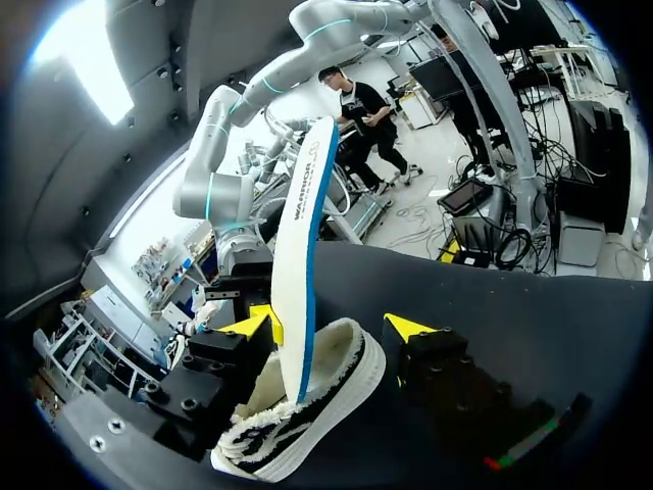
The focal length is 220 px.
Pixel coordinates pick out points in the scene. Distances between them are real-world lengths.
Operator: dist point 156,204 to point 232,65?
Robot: roughly 10.5 ft
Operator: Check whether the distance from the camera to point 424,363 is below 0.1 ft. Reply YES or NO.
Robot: NO
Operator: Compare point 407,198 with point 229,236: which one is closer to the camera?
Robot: point 229,236
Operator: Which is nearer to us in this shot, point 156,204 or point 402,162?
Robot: point 402,162
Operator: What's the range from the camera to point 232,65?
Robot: roughly 9.6 ft
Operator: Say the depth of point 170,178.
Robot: roughly 11.2 ft
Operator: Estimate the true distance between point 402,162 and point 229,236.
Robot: roughly 6.8 ft
